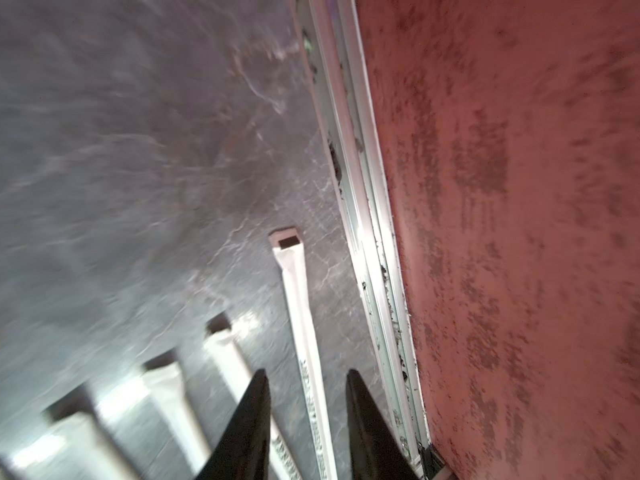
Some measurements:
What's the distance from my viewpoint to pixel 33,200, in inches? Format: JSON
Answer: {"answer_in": 3.4}
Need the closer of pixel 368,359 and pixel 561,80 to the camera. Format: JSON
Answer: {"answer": "pixel 561,80"}
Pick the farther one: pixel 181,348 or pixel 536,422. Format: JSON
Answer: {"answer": "pixel 536,422"}
